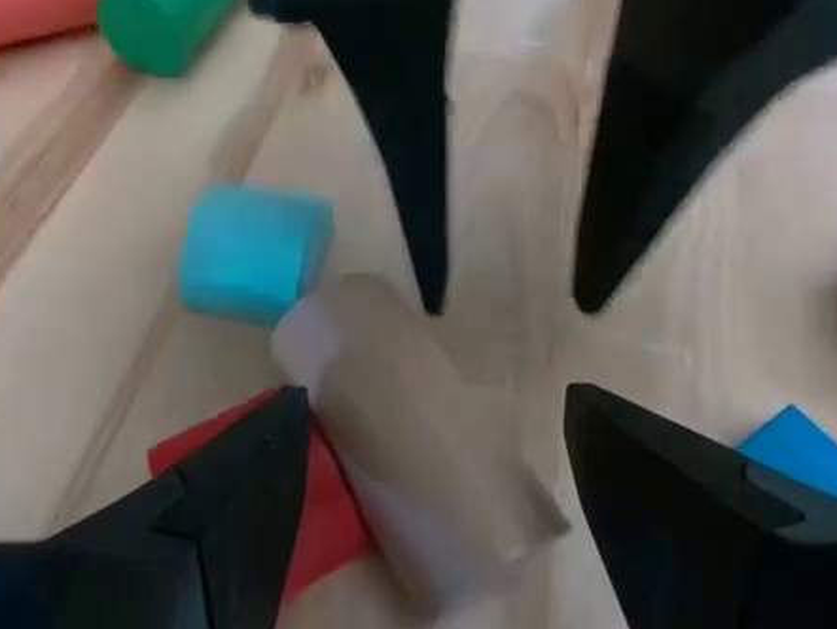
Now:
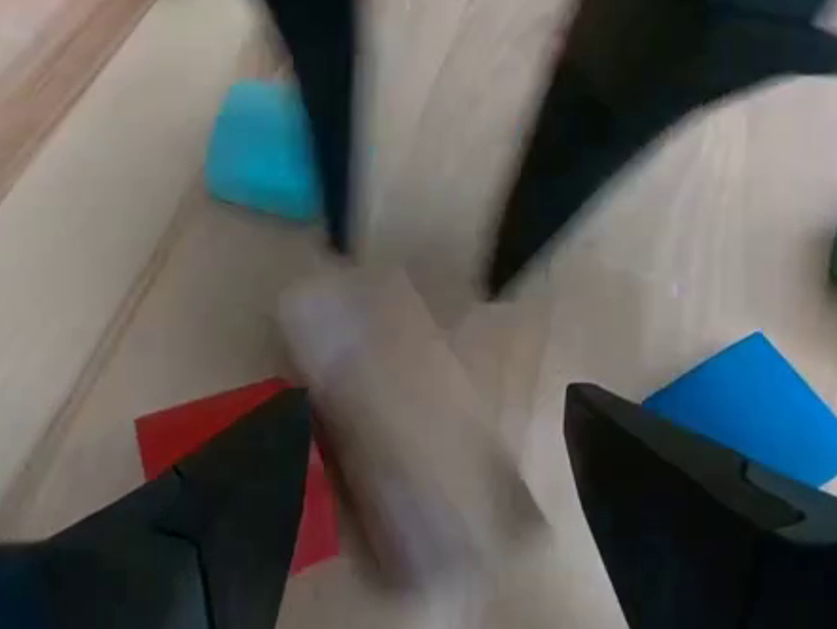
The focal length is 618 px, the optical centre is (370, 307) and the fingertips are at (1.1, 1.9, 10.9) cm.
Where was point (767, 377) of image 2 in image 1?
[808, 452]
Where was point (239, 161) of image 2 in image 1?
[213, 270]
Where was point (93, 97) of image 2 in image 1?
[61, 217]
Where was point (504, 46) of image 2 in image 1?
[485, 113]
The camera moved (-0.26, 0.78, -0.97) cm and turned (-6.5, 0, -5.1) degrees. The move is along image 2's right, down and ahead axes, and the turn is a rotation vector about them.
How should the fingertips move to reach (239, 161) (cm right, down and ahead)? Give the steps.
In image 1: (213, 270)
Lens distortion: small
Without the rotation = (213, 270) rotated by (6.5, 0, 5.1) degrees = (218, 185)
Disparity in y = 185 − 161 = 24 px
Pixels from centre = 185 − 307 = -122 px
Depth = (focal length × move down − pixels from centre × move ahead) / disparity = (618 × 0.78 − (-122) × (-0.97)) / 24 = (482.04 − 118.34) / 24 = 363.7 / 24 = 15.2 cm
Right of the camera = (x − centre x) × depth / focal length = (239 − 370) × 15.2 / 618 = -3.2 cm
Down from the camera = (y − centre y) × depth / focal length = (161 − 307) × 15.2 / 618 = -3.6 cm
From the fingertips = (right, down, depth) − fingertips = (-3.2, -3.6, 15.2) − (1.1, 1.9, 10.9) = (-4.3, -5.5, 4.3) cm
Would closing now pinch that exact spot? no
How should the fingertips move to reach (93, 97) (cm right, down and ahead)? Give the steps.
In image 1: (61, 217)
Lens distortion: small
Without the rotation = (61, 217) rotated by (6.5, 0, 5.1) degrees = (66, 116)
Disparity in x = 66 − 93 = -27 px
Pixels from centre = 66 − 370 = -304 px
Depth = (focal length × move right − pixels from centre × move ahead) / disparity = (618 × (-0.26) − (-304) × (-0.97)) / (-27) = (-160.68 − 294.88) / (-27) = -455.56 / (-27) = 16.9 cm
Right of the camera = (x − centre x) × depth / focal length = (93 − 370) × 16.9 / 618 = -7.6 cm
Down from the camera = (y − centre y) × depth / focal length = (97 − 307) × 16.9 / 618 = -5.7 cm
From the fingertips = (right, down, depth) − fingertips = (-7.6, -5.7, 16.9) − (1.1, 1.9, 10.9) = (-8.7, -7.6, 6.0) cm
Would closing now pinch that exact spot? no
